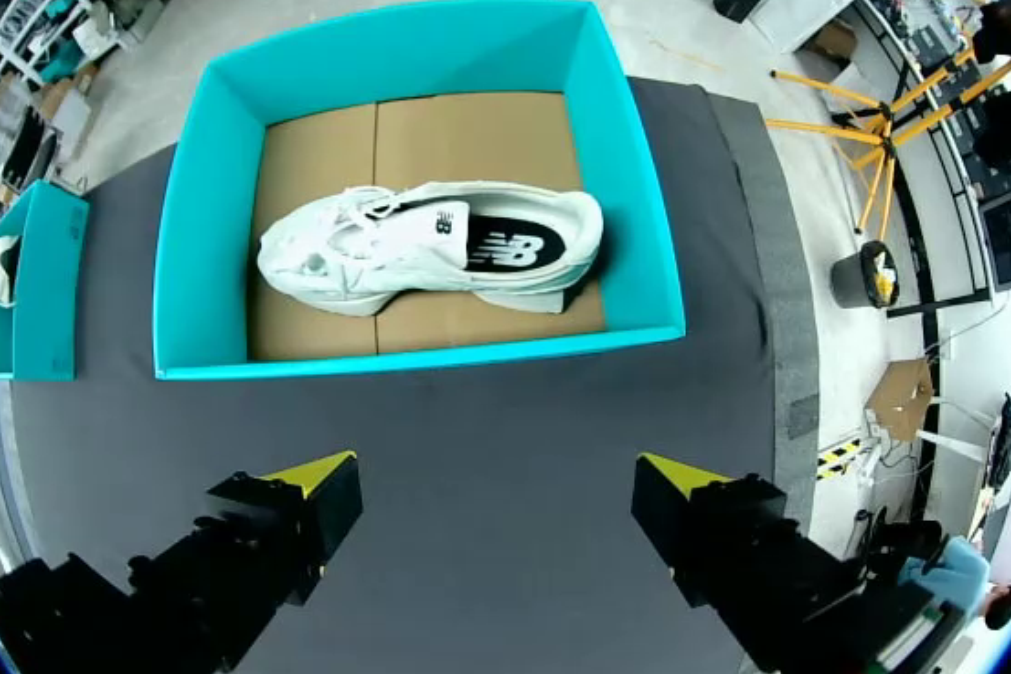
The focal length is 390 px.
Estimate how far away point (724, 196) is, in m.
0.380
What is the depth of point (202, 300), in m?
0.259
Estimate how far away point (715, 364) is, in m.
0.358
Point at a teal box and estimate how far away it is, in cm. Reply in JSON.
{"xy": [476, 44], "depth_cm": 29.5}
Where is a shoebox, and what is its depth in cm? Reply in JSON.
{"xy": [483, 88], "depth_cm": 36.6}
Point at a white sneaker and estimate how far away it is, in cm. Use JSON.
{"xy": [512, 243], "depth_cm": 30.4}
